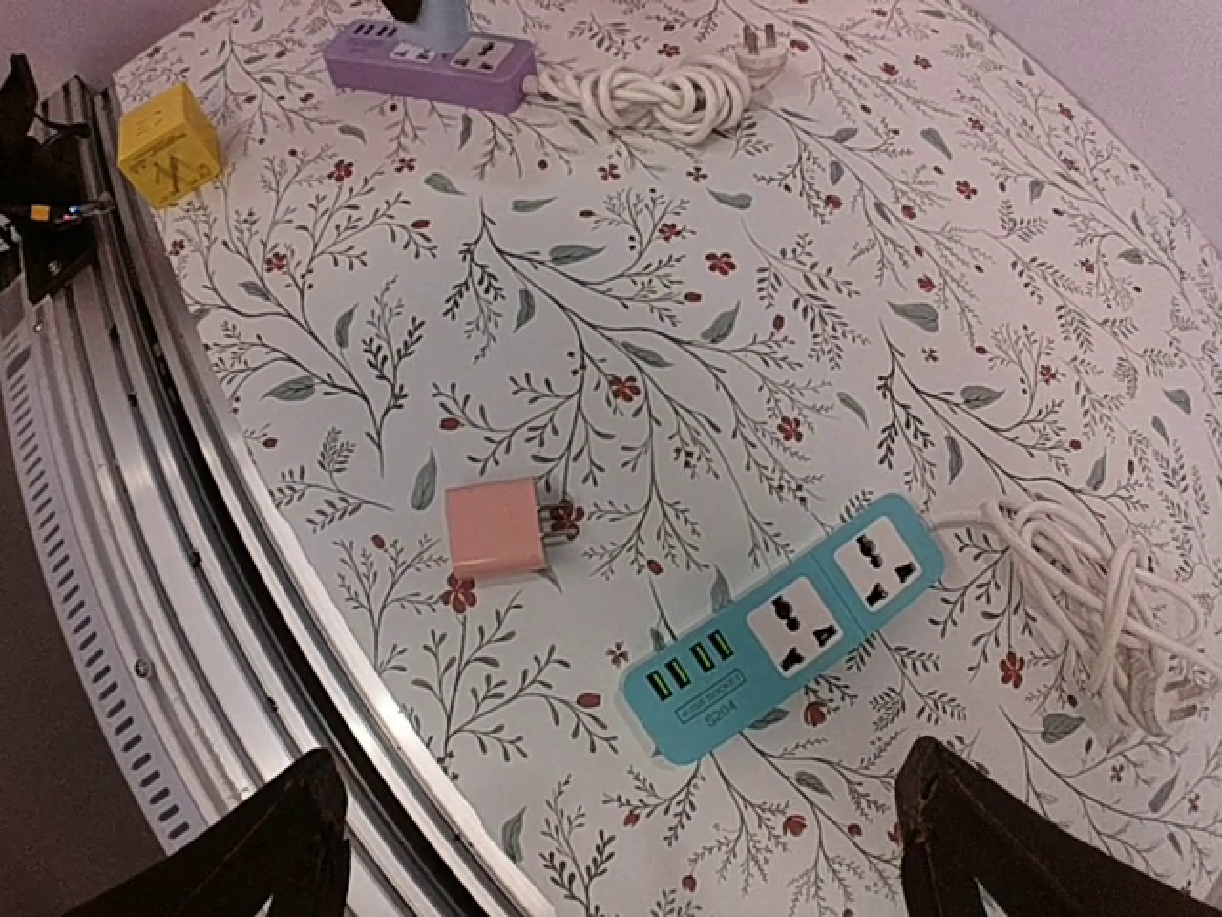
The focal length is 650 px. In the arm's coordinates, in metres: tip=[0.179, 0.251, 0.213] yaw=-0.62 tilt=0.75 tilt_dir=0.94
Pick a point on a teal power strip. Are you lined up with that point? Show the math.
Teal power strip: at (739, 663)
Where the gripper would land, going straight down: (615, 707)
Error right in the image ≈ 0.053 m
Error up in the image ≈ 0.018 m
Image right, in the arm's axes = (cos(yaw), sin(yaw)) = (cos(-0.62), sin(-0.62)) = (0.814, -0.581)
Image up, in the arm's axes = (-sin(yaw), cos(yaw)) = (0.581, 0.814)
Move = error right × image right + error up × image up = 0.053 × (0.814, -0.581) + 0.018 × (0.581, 0.814) = (0.054, -0.016) m
New position = tip + move = (0.179, 0.251) + (0.054, -0.016) = (0.233, 0.235) m
Length of the move = √(0.054² + (-0.016)²) = 0.056 m
Lined up (within 0.02 m)? 0.056 ≥ 0.02, so no
